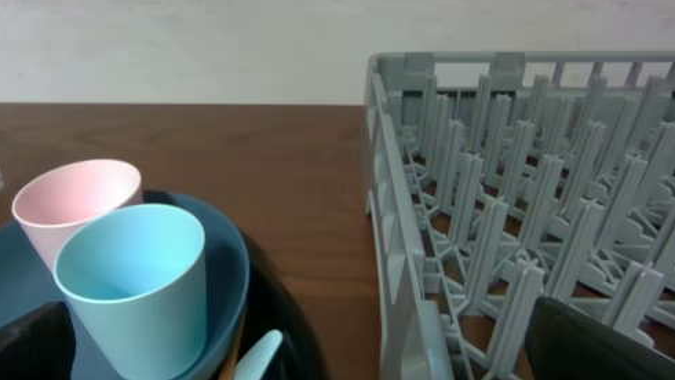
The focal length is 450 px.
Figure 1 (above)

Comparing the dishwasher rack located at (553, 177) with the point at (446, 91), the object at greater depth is the point at (446, 91).
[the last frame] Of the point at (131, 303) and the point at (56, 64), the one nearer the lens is the point at (131, 303).
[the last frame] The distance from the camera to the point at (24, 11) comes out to 21 inches.
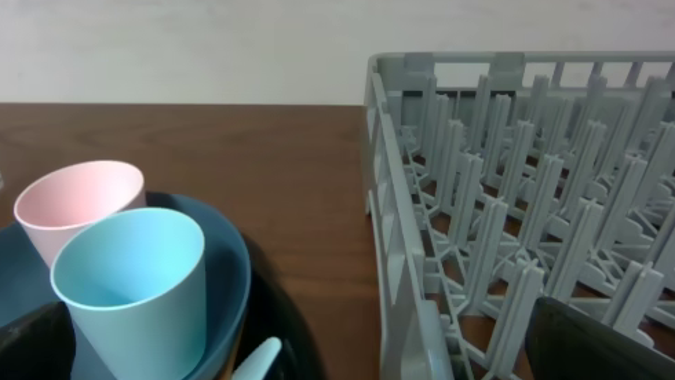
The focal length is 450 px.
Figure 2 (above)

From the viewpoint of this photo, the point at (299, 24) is 22 inches away.
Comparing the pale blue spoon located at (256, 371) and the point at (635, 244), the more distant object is the point at (635, 244).
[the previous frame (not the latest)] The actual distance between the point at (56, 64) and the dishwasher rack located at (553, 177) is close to 24 inches.
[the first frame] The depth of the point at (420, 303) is 7 inches.
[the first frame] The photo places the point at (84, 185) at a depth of 12 inches.
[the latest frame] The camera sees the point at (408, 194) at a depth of 10 inches.
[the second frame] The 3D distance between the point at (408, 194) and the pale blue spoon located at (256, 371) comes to 5 inches.
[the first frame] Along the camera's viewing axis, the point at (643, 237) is 14 inches out.
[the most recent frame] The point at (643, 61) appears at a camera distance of 19 inches.
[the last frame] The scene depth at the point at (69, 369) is 4 inches.
